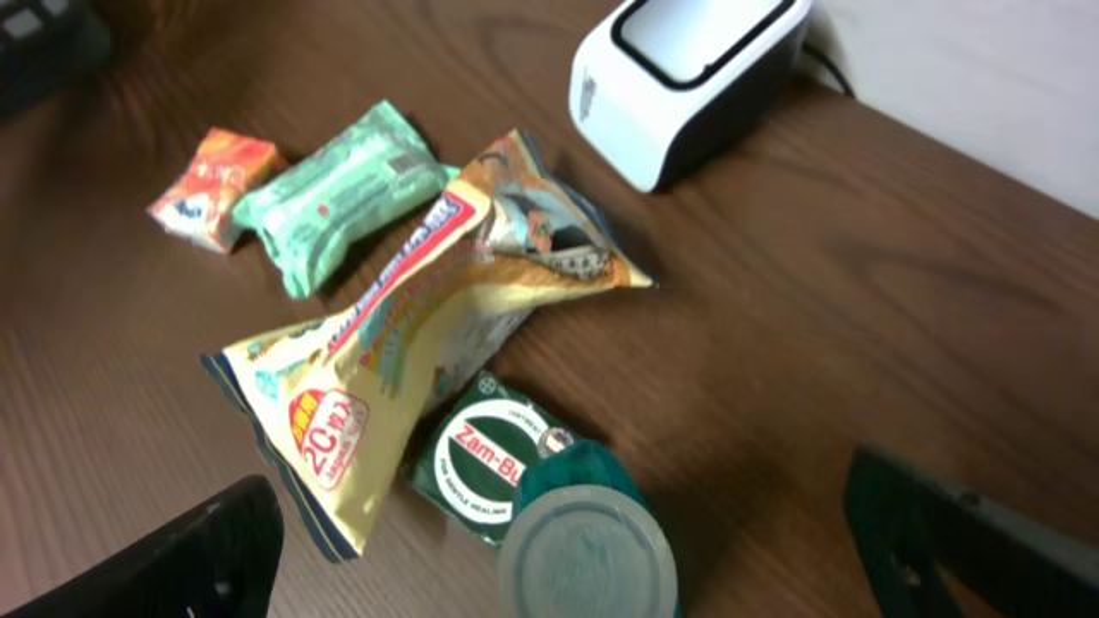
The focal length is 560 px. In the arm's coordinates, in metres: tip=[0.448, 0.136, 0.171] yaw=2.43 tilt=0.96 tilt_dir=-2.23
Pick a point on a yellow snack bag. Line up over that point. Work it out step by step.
Yellow snack bag: at (333, 380)
Spot straight below the gripper: (545, 516)
Offset right in the image ≈ -0.088 m
Offset up in the image ≈ 0.065 m
Image right, in the arm's axes = (cos(yaw), sin(yaw)) = (cos(2.43), sin(2.43)) = (-0.757, 0.653)
Image up, in the arm's axes = (-sin(yaw), cos(yaw)) = (-0.653, -0.757)
Move = offset right × image right + offset up × image up = -0.088 × (-0.757, 0.653) + 0.065 × (-0.653, -0.757) = (0.024, -0.107) m
New position = tip + move = (0.448, 0.136) + (0.024, -0.107) = (0.472, 0.029) m
Length of the move = √(0.024² + (-0.107)²) = 0.110 m
Already lined up (within 0.02 m)? 0.110 ≥ 0.02, so no
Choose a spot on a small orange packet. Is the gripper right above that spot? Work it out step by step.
Small orange packet: at (234, 163)
Spot straight below the gripper: (545, 516)
Offset right in the image ≈ -0.205 m
Offset up in the image ≈ 0.231 m
Image right, in the arm's axes = (cos(yaw), sin(yaw)) = (cos(2.43), sin(2.43)) = (-0.757, 0.653)
Image up, in the arm's axes = (-sin(yaw), cos(yaw)) = (-0.653, -0.757)
Move = offset right × image right + offset up × image up = -0.205 × (-0.757, 0.653) + 0.231 × (-0.653, -0.757) = (0.004, -0.309) m
New position = tip + move = (0.448, 0.136) + (0.004, -0.309) = (0.452, -0.173) m
Length of the move = √(0.004² + (-0.309)²) = 0.309 m
Lined up (within 0.02 m)? 0.309 ≥ 0.02, so no
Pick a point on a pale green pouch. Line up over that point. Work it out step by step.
Pale green pouch: at (371, 174)
Spot straight below the gripper: (545, 516)
Offset right in the image ≈ -0.113 m
Offset up in the image ≈ 0.213 m
Image right, in the arm's axes = (cos(yaw), sin(yaw)) = (cos(2.43), sin(2.43)) = (-0.757, 0.653)
Image up, in the arm's axes = (-sin(yaw), cos(yaw)) = (-0.653, -0.757)
Move = offset right × image right + offset up × image up = -0.113 × (-0.757, 0.653) + 0.213 × (-0.653, -0.757) = (-0.054, -0.235) m
New position = tip + move = (0.448, 0.136) + (-0.054, -0.235) = (0.394, -0.099) m
Length of the move = √((-0.054)² + (-0.235)²) = 0.241 m
Already lined up (within 0.02 m)? 0.241 ≥ 0.02, so no
